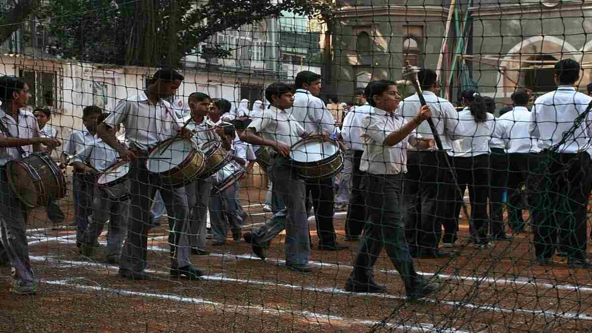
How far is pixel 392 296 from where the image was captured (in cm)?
633

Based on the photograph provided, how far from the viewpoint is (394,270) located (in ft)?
24.5

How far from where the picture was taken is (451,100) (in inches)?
274

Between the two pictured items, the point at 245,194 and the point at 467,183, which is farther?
the point at 245,194

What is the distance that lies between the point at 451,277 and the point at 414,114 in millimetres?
3207

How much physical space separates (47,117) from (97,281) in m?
4.82

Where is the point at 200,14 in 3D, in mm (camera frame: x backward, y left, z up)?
(-14359, 1640, 2606)

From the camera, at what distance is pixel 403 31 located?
19.5 m

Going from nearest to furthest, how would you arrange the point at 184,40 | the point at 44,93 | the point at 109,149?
1. the point at 109,149
2. the point at 44,93
3. the point at 184,40

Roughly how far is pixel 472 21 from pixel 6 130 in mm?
3544

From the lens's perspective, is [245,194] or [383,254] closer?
[383,254]

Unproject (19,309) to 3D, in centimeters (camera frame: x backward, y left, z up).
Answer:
(-591, 195, -100)

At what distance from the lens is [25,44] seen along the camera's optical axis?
797 cm

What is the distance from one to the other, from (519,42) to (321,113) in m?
15.1

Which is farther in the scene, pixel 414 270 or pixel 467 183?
pixel 467 183

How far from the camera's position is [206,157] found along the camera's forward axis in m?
7.34

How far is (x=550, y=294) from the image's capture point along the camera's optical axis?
6230 mm

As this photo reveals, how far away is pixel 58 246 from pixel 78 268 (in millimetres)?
1522

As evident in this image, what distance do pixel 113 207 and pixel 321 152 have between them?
2348 mm

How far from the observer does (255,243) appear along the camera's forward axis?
801 cm

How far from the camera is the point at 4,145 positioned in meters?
6.16

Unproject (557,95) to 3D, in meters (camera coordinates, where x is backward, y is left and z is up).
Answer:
(-7.35, -2.29, 0.62)

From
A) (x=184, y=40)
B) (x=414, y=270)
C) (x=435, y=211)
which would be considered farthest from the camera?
(x=184, y=40)
